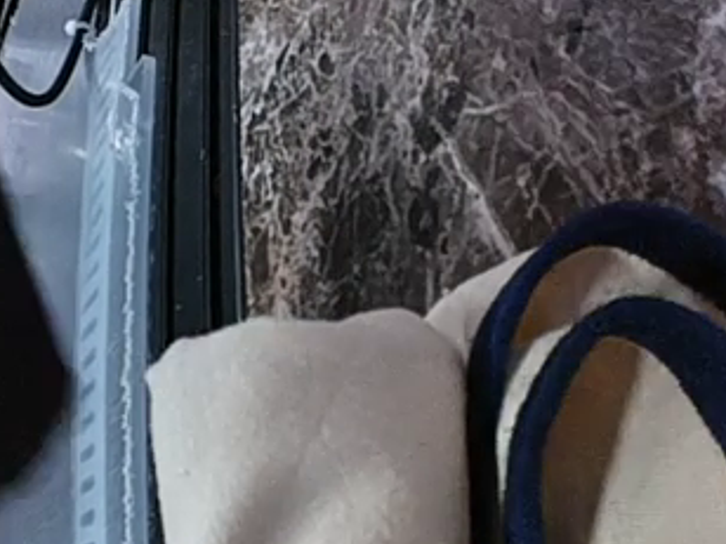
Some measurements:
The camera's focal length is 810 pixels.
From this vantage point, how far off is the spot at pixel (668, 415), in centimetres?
~7.9cm
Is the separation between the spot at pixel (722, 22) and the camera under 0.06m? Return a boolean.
False
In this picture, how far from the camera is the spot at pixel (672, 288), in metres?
~0.082m
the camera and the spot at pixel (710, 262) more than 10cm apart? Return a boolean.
False
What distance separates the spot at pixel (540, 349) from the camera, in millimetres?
~94mm
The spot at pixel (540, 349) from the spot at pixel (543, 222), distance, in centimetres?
~2.0cm
